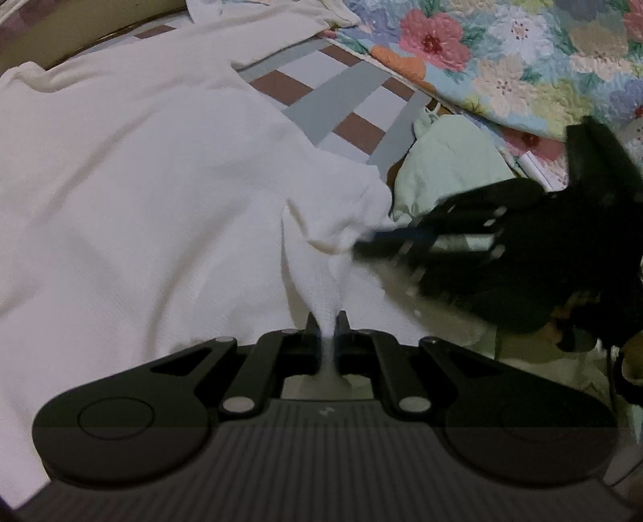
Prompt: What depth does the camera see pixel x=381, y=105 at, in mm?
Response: Pixel x=381, y=105 sits about 410 mm away.

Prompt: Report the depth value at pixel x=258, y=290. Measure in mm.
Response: I'd say 207 mm.

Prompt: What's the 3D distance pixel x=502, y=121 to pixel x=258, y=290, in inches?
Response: 23.6 in or so.

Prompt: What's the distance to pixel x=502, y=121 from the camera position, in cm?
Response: The camera is 51.2 cm from pixel x=502, y=121.

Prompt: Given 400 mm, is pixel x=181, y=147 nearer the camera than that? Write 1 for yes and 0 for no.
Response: 1

